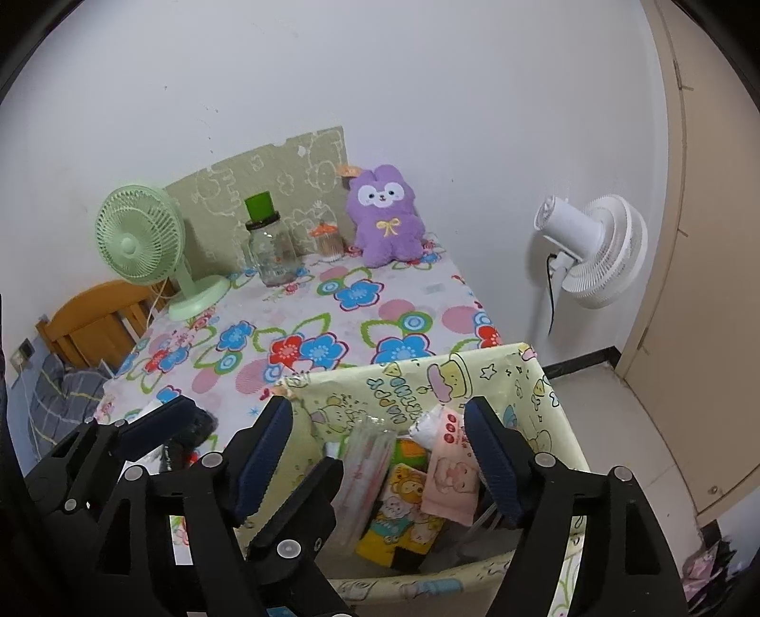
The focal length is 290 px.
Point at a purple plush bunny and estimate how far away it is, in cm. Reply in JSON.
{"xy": [384, 213], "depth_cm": 52.8}
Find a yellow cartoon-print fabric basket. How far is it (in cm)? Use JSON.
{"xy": [475, 379], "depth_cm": 21.3}
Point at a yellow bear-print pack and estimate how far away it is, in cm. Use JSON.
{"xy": [399, 513], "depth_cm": 16.4}
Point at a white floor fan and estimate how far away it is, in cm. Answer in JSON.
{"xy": [589, 251], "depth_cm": 51.7}
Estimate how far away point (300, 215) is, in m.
0.633
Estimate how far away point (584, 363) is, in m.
1.078
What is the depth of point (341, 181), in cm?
59.7
